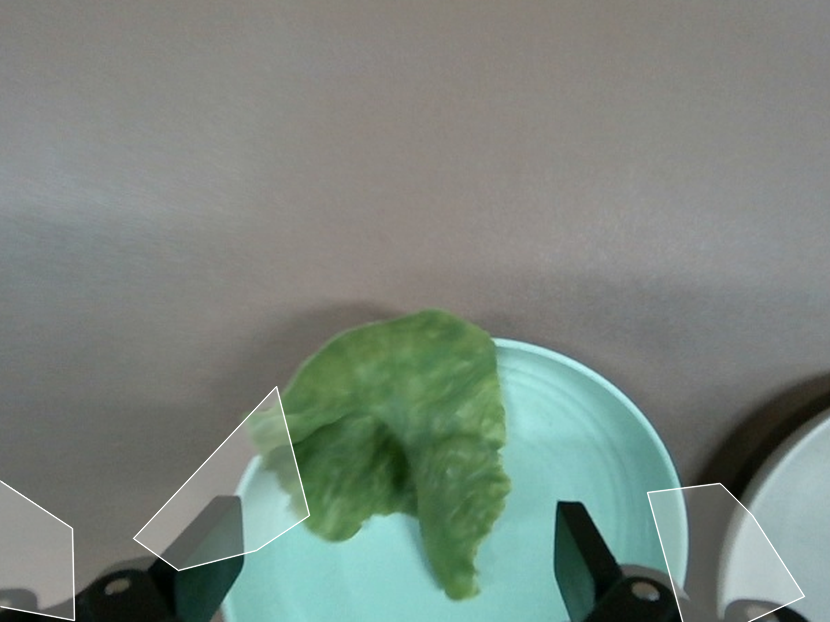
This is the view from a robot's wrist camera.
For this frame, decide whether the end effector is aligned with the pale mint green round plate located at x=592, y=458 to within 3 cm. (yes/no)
no
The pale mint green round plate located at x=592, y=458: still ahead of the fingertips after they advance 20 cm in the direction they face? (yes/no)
no
